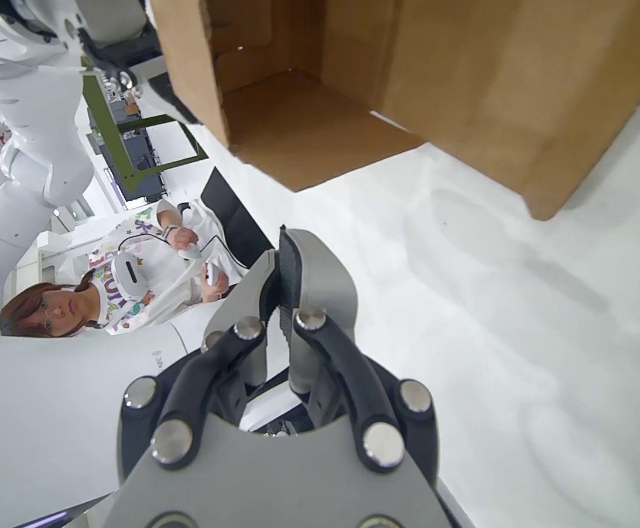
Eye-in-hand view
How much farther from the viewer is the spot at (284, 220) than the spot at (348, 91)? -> 0.169 m.
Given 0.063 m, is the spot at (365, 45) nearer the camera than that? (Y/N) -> N.
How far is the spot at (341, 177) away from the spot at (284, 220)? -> 0.138 m.
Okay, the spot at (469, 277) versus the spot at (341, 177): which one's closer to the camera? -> The spot at (469, 277).
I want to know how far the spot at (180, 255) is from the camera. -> 0.869 m.
